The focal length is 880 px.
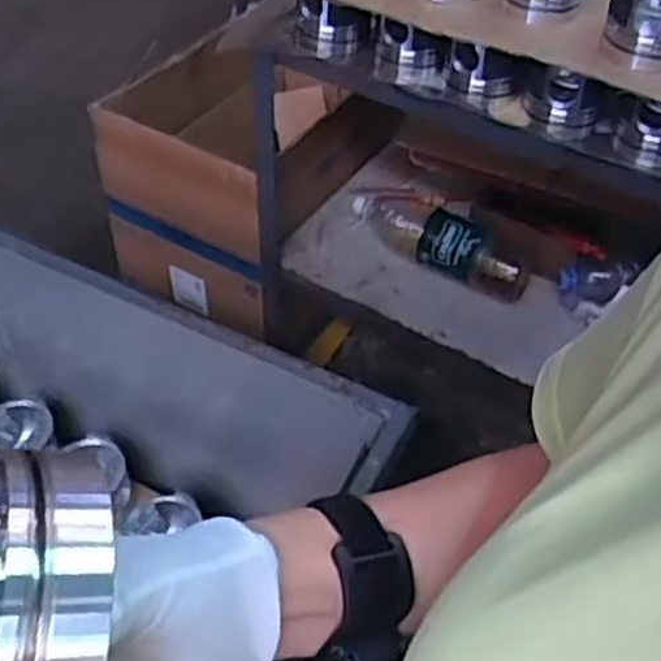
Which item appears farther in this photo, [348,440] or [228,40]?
[228,40]

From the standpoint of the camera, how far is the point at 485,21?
0.989 meters

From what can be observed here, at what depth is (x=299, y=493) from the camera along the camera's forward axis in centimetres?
108.7

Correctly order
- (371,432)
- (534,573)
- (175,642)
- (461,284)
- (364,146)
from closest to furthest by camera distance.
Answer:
(534,573) → (175,642) → (371,432) → (461,284) → (364,146)

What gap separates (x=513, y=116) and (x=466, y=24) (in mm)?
138

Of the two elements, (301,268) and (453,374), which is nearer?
(301,268)

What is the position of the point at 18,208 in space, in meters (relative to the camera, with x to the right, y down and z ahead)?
(-0.812, -0.323, 2.376)

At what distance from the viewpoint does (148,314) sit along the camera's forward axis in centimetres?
102.7

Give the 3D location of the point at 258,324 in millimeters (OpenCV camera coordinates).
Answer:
(-127, -12, 1601)

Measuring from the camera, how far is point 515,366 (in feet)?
4.288

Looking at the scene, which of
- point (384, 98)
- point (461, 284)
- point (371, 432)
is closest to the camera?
point (371, 432)

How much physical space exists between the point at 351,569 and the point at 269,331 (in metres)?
1.185

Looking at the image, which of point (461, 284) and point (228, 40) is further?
point (461, 284)

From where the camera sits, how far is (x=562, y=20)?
98.9cm

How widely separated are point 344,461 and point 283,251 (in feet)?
1.767

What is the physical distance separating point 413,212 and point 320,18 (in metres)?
0.465

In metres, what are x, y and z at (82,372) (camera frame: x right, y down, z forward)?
(-0.334, 0.055, 1.247)

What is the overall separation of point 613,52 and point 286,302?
0.717 meters

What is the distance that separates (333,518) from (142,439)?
92.9cm

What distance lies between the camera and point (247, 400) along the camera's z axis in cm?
106.8

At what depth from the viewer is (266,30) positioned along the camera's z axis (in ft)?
3.843

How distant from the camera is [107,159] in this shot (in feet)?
5.106

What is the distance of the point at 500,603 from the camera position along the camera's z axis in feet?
0.848
